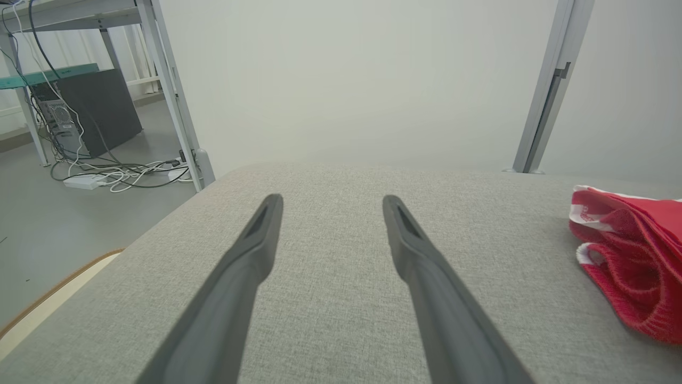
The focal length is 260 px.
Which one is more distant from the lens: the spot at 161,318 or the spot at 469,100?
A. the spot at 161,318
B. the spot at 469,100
B
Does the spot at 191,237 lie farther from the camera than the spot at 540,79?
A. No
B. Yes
A
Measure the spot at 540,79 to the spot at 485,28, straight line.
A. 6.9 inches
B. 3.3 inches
A
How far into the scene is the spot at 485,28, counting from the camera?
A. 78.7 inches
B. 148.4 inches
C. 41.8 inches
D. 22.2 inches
D
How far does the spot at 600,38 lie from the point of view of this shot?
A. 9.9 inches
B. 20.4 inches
B
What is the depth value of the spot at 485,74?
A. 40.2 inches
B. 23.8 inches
B
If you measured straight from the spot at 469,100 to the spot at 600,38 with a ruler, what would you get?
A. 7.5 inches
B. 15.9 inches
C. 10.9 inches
C
